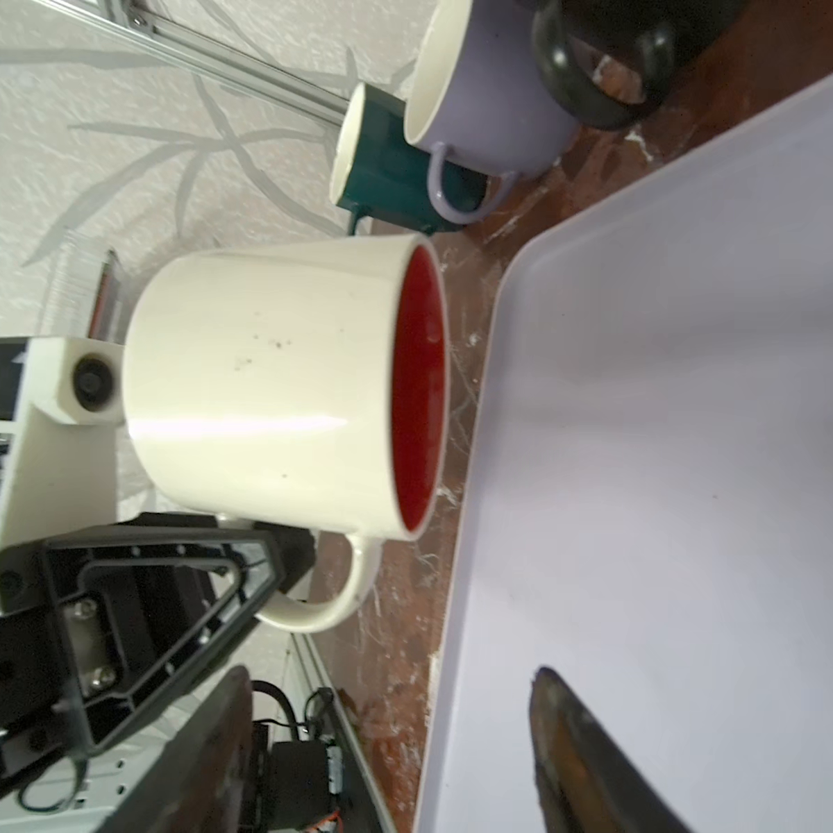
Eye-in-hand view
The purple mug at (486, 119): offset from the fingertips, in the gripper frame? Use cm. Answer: right: 5.6cm, up: 11.2cm, forward: 25.0cm
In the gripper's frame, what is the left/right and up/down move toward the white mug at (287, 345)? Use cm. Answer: left: 2.5cm, up: 5.3cm
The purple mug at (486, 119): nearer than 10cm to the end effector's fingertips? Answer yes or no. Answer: no
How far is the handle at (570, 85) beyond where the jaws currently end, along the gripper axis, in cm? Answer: 16.2cm
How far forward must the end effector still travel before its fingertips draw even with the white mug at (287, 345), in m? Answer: 0.045m
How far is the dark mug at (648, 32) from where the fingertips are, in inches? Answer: 10.1in
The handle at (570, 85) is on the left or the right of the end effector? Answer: right
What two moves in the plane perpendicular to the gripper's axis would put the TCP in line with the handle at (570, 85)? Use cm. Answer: right: 7.2cm, up: 11.6cm
